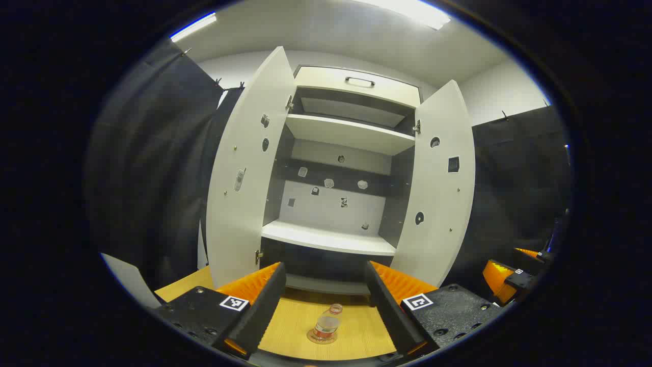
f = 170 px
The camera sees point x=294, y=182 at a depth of 30 in.
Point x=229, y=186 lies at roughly 11 in from the camera.
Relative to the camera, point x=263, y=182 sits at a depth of 17 in.
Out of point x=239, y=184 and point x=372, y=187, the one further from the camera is point x=372, y=187.
